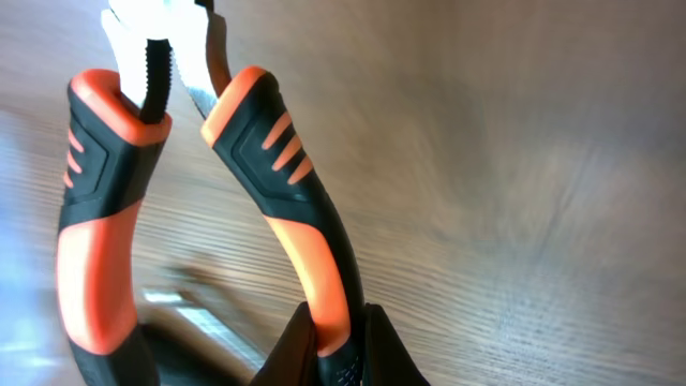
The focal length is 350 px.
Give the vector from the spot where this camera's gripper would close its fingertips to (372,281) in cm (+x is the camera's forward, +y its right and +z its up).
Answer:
(8.0, 1.7, -1.0)

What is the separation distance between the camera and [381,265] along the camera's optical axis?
0.561 ft

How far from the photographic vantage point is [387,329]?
0.247ft

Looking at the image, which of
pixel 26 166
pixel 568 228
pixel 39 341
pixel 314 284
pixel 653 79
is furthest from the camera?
pixel 39 341

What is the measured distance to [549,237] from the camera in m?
0.156

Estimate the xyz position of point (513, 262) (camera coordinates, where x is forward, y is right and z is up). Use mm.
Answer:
(161, 81, -33)

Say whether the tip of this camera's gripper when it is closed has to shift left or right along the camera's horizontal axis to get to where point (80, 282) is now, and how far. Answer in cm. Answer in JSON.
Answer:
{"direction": "left", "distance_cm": 5.7}

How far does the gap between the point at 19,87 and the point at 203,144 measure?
97 mm

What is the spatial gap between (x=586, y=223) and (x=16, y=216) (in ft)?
0.960

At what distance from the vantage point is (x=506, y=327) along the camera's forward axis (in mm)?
172

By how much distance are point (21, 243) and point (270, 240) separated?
0.150 m

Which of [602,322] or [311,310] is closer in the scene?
[311,310]

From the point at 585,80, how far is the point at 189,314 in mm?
223

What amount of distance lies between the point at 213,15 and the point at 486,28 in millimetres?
111

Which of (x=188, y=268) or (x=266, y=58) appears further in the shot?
(x=188, y=268)

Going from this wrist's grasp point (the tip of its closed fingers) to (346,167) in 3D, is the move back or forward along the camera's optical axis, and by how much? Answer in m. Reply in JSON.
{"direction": "forward", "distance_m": 0.064}

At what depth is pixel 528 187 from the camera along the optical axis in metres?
0.150

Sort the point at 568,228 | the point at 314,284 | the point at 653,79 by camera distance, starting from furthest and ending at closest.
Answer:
the point at 568,228 → the point at 653,79 → the point at 314,284

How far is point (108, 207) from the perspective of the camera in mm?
74

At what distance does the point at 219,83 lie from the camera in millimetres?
66

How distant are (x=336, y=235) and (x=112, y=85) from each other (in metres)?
0.055

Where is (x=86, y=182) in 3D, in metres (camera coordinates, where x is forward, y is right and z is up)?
(0.072, -0.053, 0.002)

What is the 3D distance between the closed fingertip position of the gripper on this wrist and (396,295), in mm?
87

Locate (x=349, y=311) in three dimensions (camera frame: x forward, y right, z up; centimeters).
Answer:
(7.8, 0.2, -2.7)

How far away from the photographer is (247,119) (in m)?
0.065

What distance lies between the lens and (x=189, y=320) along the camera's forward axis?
0.198 m

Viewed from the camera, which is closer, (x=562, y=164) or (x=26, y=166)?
(x=562, y=164)
